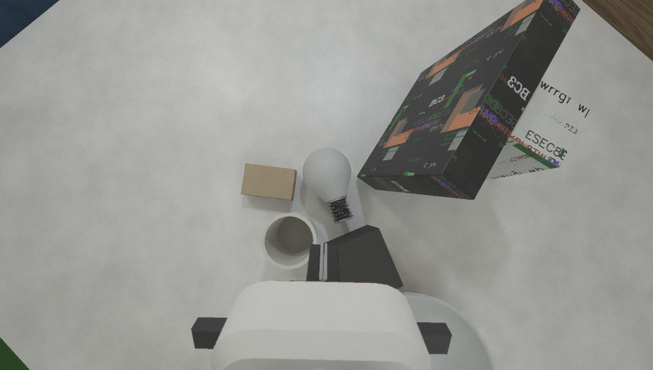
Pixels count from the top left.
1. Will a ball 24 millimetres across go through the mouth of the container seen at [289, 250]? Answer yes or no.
Yes
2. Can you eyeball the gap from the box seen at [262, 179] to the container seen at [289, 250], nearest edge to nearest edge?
14 millimetres
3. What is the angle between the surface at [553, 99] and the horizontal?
0 deg
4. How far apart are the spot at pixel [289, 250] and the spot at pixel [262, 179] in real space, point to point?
91 millimetres
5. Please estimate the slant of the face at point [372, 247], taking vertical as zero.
90 deg
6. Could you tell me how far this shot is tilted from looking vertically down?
6 deg
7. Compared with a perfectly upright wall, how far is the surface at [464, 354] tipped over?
49 deg
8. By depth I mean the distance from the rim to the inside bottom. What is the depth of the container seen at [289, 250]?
70 millimetres
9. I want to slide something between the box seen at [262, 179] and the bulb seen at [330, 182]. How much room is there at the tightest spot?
10 millimetres
